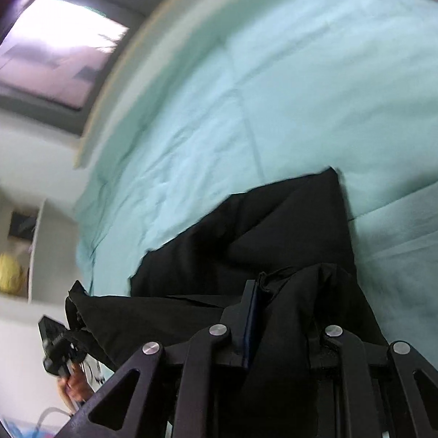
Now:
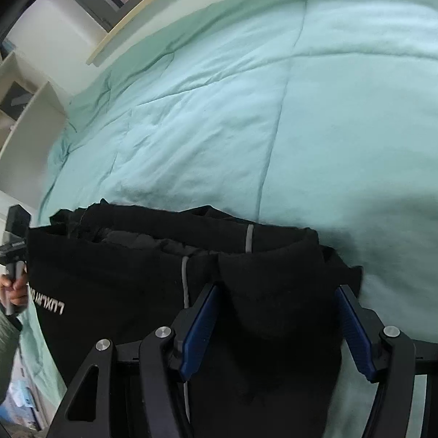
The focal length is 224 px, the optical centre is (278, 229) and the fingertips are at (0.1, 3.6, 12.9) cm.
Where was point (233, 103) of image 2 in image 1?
[217, 134]
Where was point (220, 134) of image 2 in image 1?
[219, 157]
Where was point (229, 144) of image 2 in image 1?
[227, 160]
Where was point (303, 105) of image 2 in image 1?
[262, 112]
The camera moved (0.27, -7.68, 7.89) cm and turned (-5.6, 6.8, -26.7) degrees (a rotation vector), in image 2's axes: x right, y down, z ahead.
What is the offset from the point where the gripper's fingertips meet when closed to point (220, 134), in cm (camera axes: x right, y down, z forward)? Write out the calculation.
Same point in image 1: (219, 157)
Lens distortion: significant, but it mostly cancels in the depth
Corrected for the turn = (219, 157) rotated by (5.6, -6.8, 26.7) degrees = (235, 103)
Disparity in y = 103 − 134 = -31 px
Pixels from centre = 103 − 229 = -126 px
Depth = (focal length × move down − pixels from centre × move ahead) / disparity = (224 × (-7.68) − (-126) × 7.89) / (-31) = (-1720.32 − (-994.14)) / (-31) = -726.18 / (-31) = 23.4 cm
Right of the camera ≈ -6.6 cm
Down from the camera ≈ -10.9 cm
Offset = (right, down, depth) − fingertips = (-6.6, -10.9, 23.4) − (0.1, 3.6, 12.9) = (-6.7, -14.5, 10.5) cm
Would closing now pinch that exact spot? no
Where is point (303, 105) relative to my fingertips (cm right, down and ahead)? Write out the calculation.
Same point in image 1: (262, 112)
Lens distortion: too large to triangulate
Depth ≈ 18.9 cm
Right of the camera ≈ 2.3 cm
Down from the camera ≈ -11.8 cm
Offset = (right, down, depth) − fingertips = (2.3, -11.8, 18.9) − (0.1, 3.6, 12.9) = (2.2, -15.4, 6.0) cm
Would closing now pinch that exact spot? no
